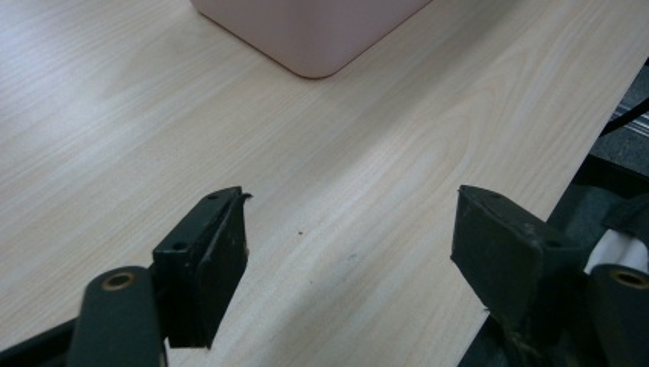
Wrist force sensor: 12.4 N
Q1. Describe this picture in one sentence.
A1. Two dark gripper fingers are held open above a pale wood-grain tabletop, with the lower part of a pinkish object visible at the top.

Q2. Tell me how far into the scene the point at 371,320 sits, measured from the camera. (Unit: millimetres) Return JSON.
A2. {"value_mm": 135}

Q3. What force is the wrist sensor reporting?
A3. The wrist sensor is reporting a force of 12.4 N.

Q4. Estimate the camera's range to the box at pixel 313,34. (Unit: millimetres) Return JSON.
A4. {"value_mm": 181}

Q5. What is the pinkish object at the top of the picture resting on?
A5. on a light wood-grain surface

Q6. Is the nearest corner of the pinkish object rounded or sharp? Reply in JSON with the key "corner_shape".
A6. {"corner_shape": "rounded"}

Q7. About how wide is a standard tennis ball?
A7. A standard tennis ball is about 6.7 cm in diameter.

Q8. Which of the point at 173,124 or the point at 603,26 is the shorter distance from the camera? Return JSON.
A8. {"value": "point at 173,124"}

